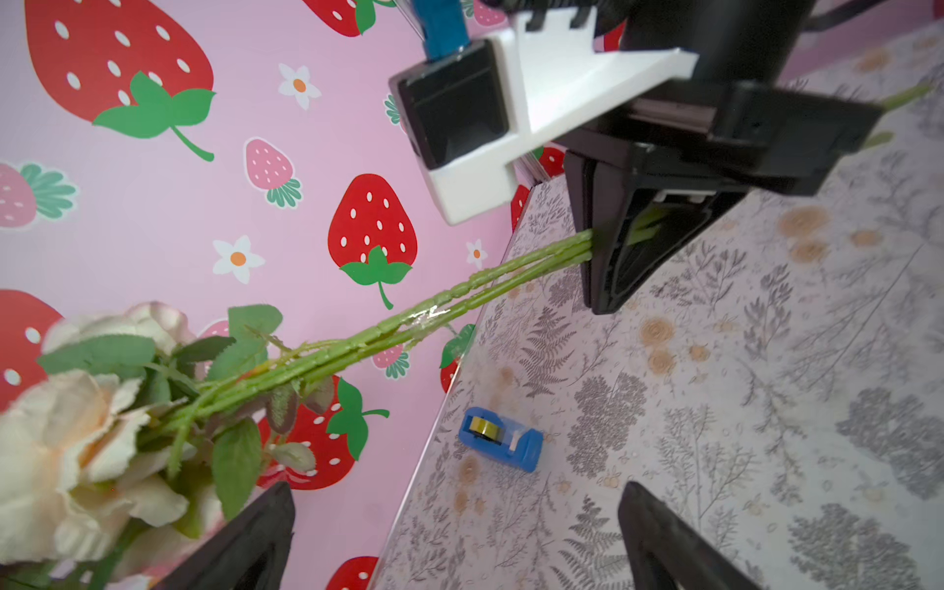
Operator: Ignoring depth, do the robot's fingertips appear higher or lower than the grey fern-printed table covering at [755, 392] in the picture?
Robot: lower
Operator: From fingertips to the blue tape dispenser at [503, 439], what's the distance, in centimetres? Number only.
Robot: 37.2
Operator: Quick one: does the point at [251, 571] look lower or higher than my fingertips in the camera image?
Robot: lower
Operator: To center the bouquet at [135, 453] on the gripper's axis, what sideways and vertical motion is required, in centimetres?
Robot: 13.2 to the left and 2.2 down
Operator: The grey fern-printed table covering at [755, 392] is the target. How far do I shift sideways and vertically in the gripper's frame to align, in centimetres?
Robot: 28.1 to the right and 12.2 down
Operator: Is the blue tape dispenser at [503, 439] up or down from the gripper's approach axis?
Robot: down
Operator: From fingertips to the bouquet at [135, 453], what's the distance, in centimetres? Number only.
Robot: 13.8
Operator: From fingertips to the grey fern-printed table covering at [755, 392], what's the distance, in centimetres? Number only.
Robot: 35.8
